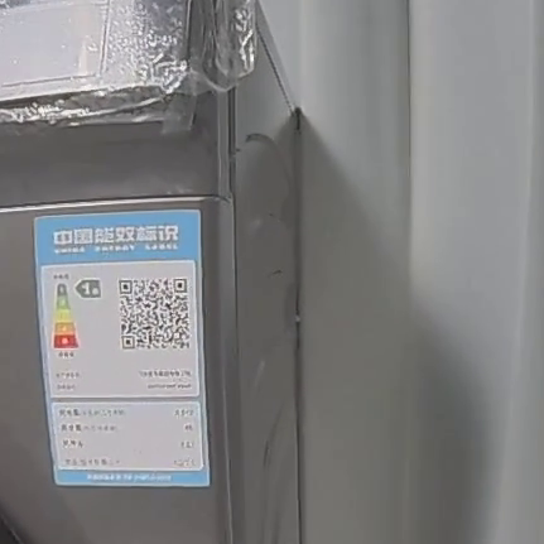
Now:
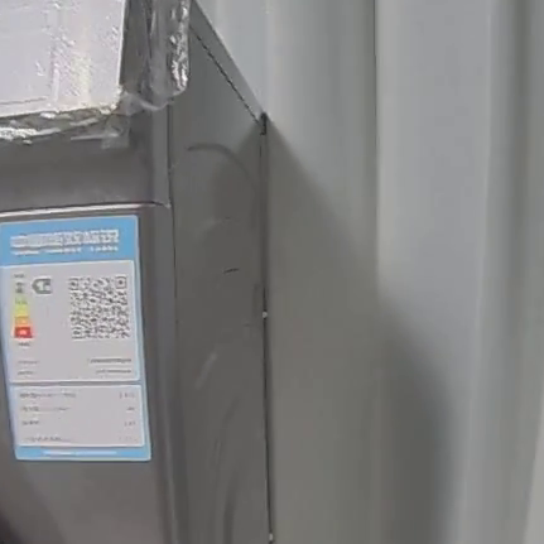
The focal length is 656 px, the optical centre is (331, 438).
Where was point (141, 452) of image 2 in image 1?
[200, 477]
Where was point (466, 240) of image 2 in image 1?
[506, 243]
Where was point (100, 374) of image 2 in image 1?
[154, 388]
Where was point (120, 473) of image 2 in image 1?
[173, 499]
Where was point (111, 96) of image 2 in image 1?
[174, 74]
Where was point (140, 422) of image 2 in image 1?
[199, 442]
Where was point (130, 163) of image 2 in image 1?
[192, 150]
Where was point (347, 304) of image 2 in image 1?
[381, 309]
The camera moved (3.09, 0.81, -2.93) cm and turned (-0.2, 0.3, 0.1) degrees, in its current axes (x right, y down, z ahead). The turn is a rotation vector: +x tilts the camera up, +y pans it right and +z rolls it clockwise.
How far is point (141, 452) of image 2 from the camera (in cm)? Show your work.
In image 1: (200, 477)
Lens distortion: small
With the camera's turn undone = (200, 477) rotated by (0.2, -0.3, -0.1) degrees = (197, 475)
Disparity in x = 197 - 141 = 56 px
Pixels from centre = 197 - 331 = -134 px
Depth = (focal length * move right - pixels from centre * move ahead) / disparity = (656 * 3.09 - (-134) * (-2.93)) / 56 = (2027.04 - 392.62) / 56 = 1634.42 / 56 = 29.2 cm
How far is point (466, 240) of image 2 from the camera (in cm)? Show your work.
In image 1: (506, 243)
Lens distortion: too large to triangulate
Depth ≈ 66.2 cm
